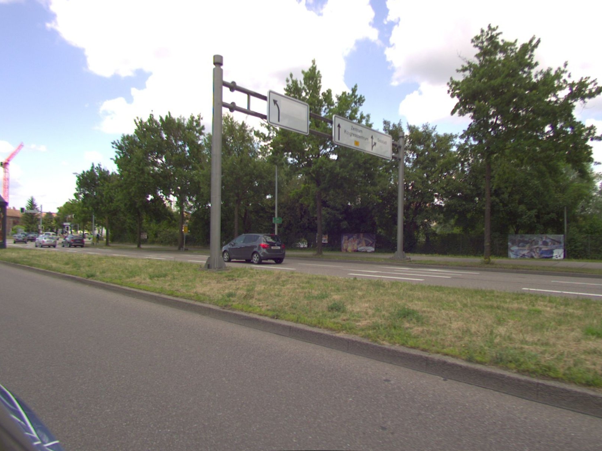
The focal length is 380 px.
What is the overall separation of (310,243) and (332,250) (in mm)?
2617

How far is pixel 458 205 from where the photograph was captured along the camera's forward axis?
2641cm

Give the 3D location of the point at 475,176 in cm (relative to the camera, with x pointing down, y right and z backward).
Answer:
(-346, 1264, -2668)

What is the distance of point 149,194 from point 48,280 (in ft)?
107

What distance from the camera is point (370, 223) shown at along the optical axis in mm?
31781

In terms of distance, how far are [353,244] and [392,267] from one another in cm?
1388

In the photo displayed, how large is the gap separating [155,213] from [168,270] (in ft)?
112

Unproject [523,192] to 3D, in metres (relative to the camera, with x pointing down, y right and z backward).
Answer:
(-2.25, 15.41, -25.33)

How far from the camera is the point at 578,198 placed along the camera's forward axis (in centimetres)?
2607

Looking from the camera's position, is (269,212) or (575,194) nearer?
(575,194)

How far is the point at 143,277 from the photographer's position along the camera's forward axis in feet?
35.6

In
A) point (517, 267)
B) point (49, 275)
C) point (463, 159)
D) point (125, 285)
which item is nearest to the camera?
point (125, 285)

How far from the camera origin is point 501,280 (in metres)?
12.4

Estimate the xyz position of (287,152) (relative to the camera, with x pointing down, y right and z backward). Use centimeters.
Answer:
(-458, -86, -2408)

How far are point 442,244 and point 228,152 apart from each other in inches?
766

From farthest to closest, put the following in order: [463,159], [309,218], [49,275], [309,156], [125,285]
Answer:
[309,218], [309,156], [463,159], [49,275], [125,285]

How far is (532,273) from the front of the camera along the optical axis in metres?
15.1

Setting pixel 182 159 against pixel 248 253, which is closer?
pixel 248 253

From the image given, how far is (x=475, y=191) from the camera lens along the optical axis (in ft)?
87.4

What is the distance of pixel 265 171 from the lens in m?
29.1

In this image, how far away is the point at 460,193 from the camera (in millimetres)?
26853

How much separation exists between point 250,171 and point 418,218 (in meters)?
13.5
